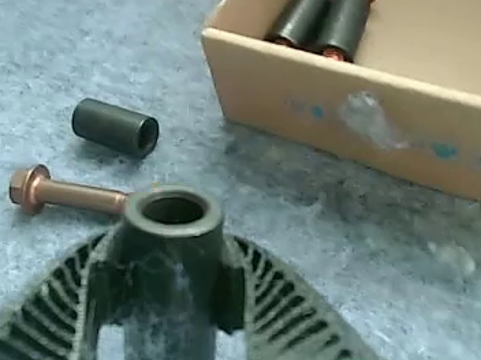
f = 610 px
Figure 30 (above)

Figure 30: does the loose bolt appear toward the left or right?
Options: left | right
left
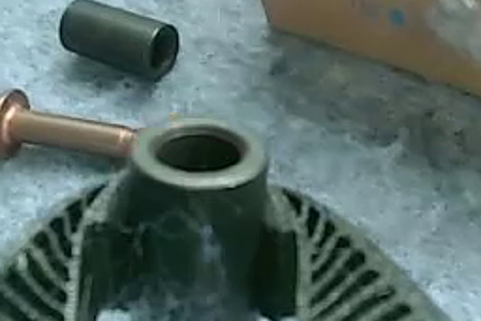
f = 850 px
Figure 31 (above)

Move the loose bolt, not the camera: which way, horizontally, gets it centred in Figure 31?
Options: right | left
right
